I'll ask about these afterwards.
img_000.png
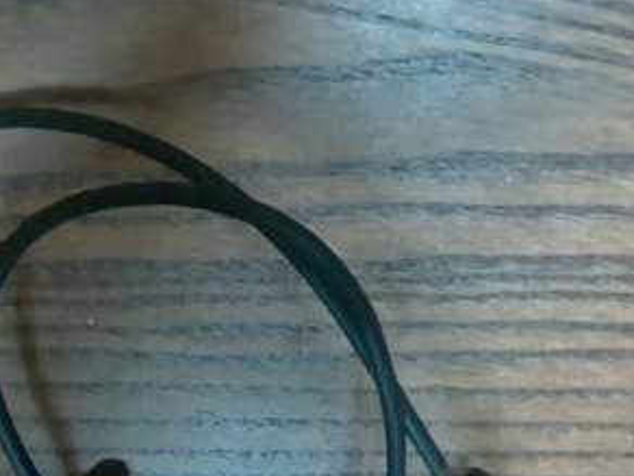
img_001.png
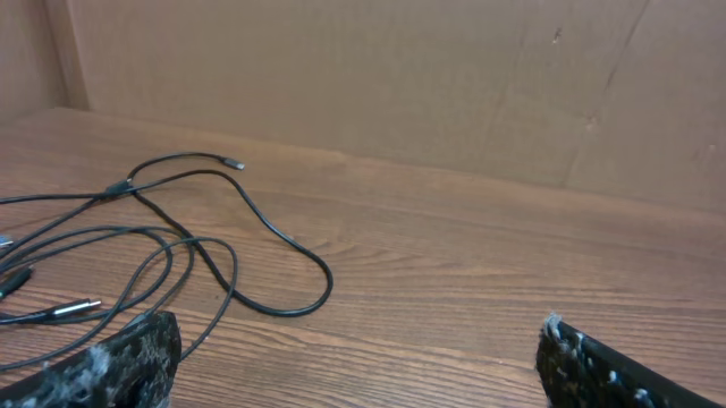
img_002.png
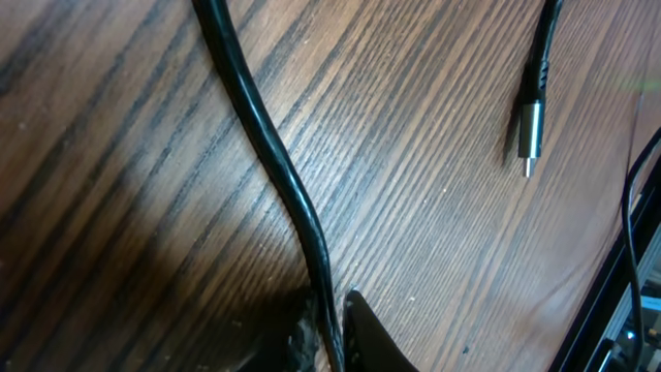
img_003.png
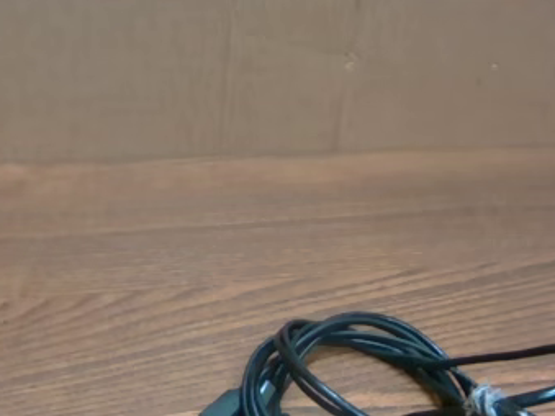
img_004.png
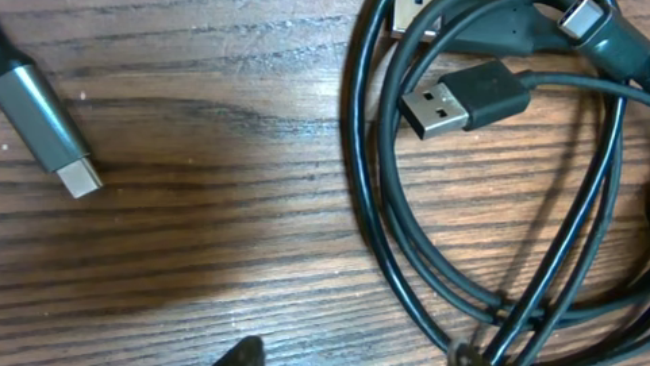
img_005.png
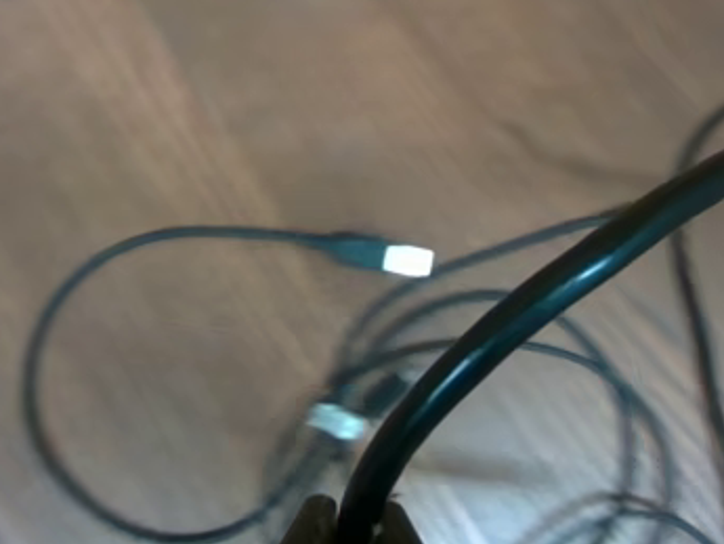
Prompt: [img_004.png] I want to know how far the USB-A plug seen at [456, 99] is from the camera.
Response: 4.1 inches.

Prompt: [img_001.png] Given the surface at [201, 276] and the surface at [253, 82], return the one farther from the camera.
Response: The surface at [253, 82].

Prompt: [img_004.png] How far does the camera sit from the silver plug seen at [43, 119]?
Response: 3.8 inches.

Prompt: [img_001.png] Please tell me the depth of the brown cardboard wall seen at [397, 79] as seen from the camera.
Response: 21.4 inches.

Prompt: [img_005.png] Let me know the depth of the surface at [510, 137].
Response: 12.9 inches.

